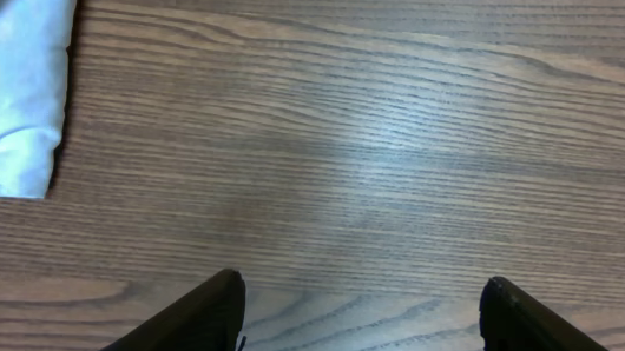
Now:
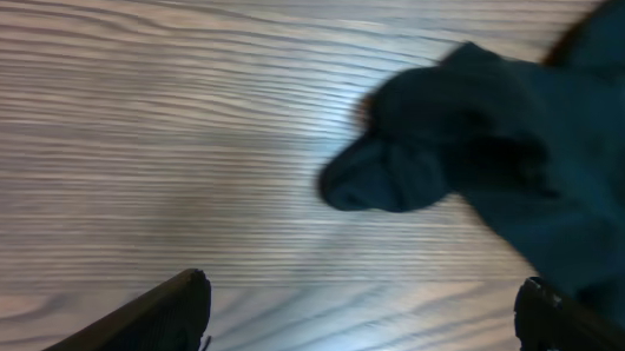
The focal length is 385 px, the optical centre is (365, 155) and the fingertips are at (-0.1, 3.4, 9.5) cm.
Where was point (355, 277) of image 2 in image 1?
[410, 289]
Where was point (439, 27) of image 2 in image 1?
[505, 41]
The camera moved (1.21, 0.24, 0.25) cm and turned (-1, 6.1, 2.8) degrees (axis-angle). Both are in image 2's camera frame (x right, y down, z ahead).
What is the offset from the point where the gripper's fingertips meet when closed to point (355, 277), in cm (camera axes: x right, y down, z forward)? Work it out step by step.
Same point in image 1: (410, 289)
Lens distortion: small
Corrected for the turn = (410, 289) rotated by (1, -6.1, -2.8) degrees = (375, 279)
Parallax in x = 375 - 355 = 20 px
Pixels from centre = 375 - 365 = 10 px
Depth = (focal length · move right - pixels from centre · move ahead) / parallax = (385 · 1.21 - 10 · 0.25) / 20 = (465.85 - 2.5) / 20 = 463.35 / 20 = 23.2 cm
Right of the camera = (x - centre x) · depth / focal length = (355 - 365) · 23.2 / 385 = -0.6 cm
Down from the camera = (y - centre y) · depth / focal length = (277 - 155) · 23.2 / 385 = 7.4 cm
Offset = (right, down, depth) - fingertips = (-0.6, 7.4, 23.2) - (-0.1, 3.4, 9.5) = (-0.5, 4.0, 13.7) cm
Between the fingers? no
